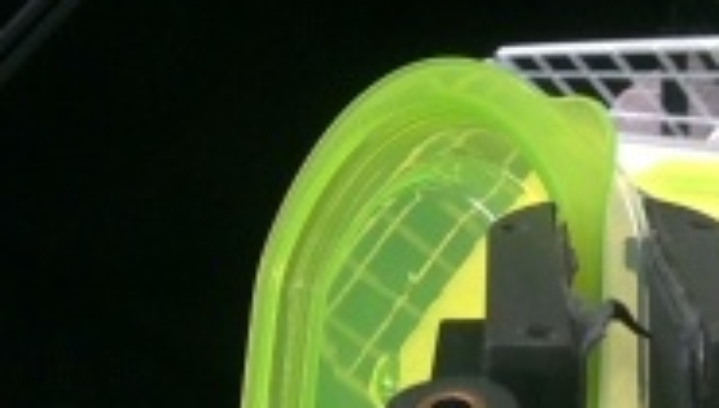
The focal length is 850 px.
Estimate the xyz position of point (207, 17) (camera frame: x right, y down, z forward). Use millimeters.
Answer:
(-192, -247, 1186)

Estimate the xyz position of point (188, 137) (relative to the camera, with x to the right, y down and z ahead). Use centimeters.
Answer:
(-22.1, -8.8, 120.6)

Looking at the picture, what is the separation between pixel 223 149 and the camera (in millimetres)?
1229

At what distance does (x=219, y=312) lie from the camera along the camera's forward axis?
1.270 m

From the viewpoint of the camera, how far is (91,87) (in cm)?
114.3

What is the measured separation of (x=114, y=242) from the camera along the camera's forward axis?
3.911 feet

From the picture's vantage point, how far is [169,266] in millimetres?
1228

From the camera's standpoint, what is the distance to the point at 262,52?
122.7cm

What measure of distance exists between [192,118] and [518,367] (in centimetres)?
115.6

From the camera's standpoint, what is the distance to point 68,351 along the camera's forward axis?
1.191 metres

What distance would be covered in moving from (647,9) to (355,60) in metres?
0.567

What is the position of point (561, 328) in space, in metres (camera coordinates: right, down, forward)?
(0.019, 0.012, 0.079)

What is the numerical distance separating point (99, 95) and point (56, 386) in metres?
0.384

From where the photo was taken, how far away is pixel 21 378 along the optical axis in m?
1.171

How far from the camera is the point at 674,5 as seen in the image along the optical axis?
1499mm
